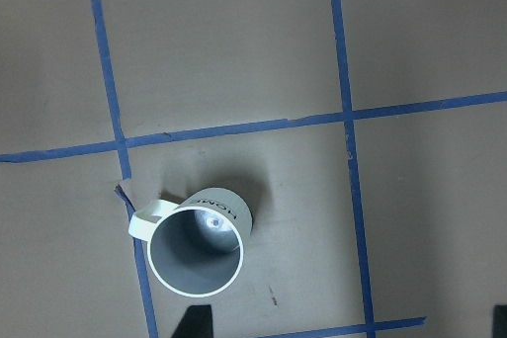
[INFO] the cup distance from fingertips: 36 cm
